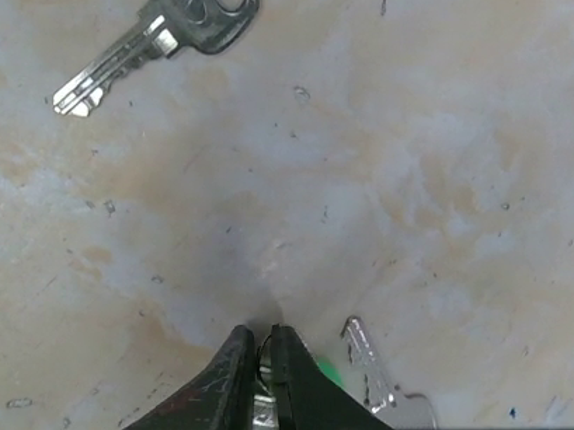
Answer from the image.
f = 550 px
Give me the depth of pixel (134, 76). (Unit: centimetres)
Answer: Roughly 13.2 cm
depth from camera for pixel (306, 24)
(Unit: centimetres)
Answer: Roughly 13.8 cm
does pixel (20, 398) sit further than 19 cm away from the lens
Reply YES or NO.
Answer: NO
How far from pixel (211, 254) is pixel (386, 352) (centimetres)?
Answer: Roughly 6.1 cm
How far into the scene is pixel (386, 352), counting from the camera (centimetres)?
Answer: Roughly 16.1 cm
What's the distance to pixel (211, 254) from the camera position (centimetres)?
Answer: Roughly 14.4 cm
